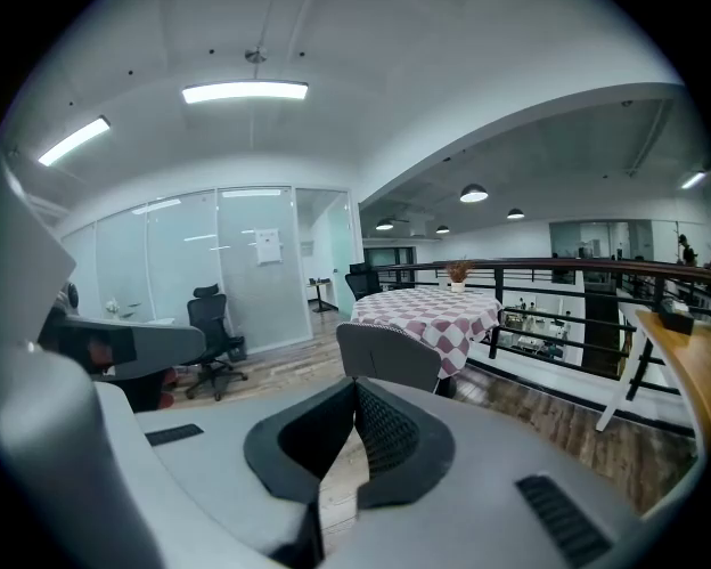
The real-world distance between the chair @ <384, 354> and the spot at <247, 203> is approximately 2.59 meters.
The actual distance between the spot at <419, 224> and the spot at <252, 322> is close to 5.83 meters.
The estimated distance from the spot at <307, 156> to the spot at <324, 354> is 2.99 meters.
